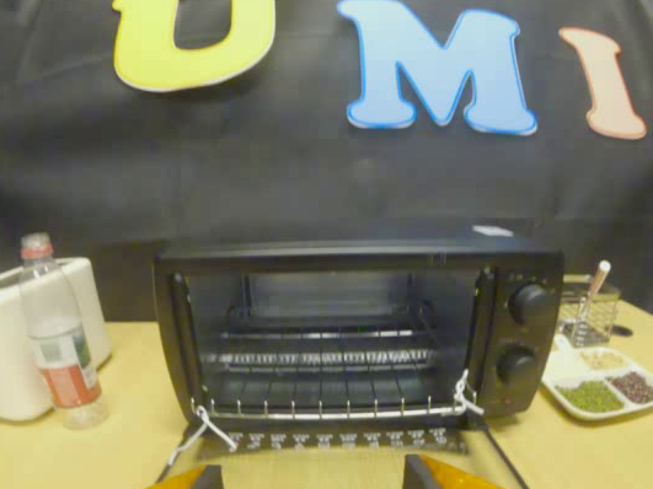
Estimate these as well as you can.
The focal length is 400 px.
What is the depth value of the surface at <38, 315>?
32.0 cm
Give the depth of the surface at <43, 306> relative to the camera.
32.4 cm
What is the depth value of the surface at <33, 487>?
23.5 cm
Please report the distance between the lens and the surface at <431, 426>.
35.0 cm
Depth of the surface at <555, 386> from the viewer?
39.0 cm
